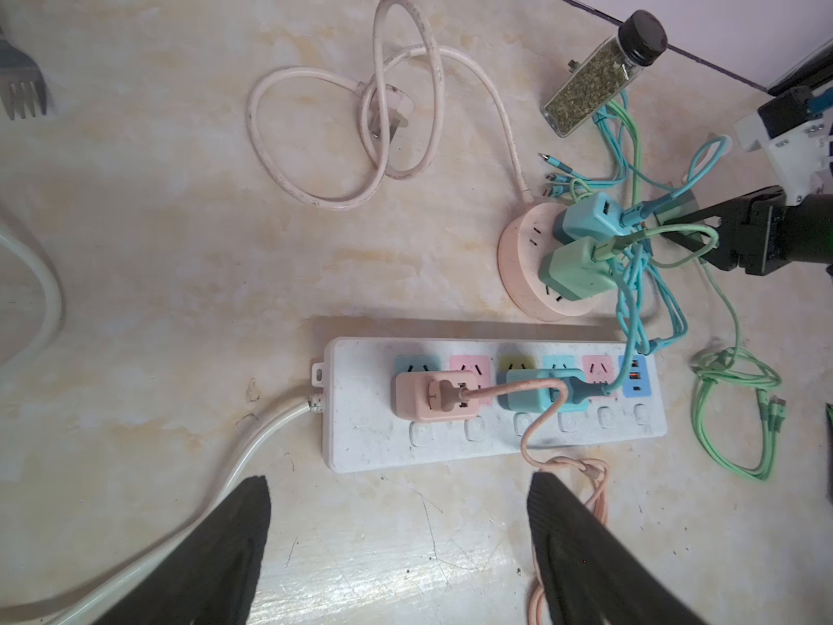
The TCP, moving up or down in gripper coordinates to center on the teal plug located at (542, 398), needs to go 2.5 inches down.
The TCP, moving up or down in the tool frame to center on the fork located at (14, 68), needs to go 4.3 inches up.
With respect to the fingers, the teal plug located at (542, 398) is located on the right.
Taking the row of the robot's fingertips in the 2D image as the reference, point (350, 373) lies above it.
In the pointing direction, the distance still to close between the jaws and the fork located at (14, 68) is 7.9 inches.
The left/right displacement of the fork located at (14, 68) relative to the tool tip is 9.5 inches left.
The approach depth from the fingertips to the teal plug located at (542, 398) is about 4.2 inches.
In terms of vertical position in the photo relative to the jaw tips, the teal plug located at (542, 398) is further up.
